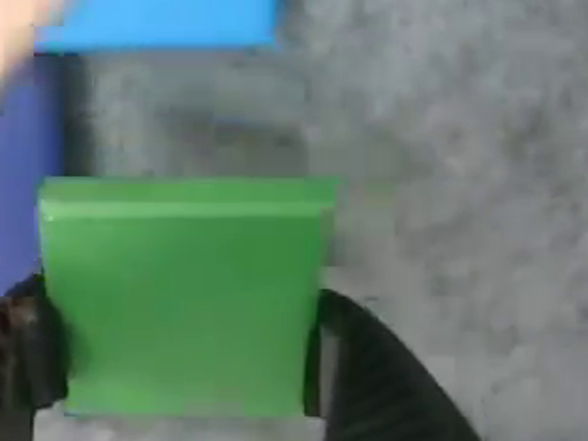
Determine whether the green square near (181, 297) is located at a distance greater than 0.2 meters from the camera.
nope
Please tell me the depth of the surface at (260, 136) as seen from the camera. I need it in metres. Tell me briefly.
Around 0.126 meters.
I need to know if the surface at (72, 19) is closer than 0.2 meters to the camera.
yep
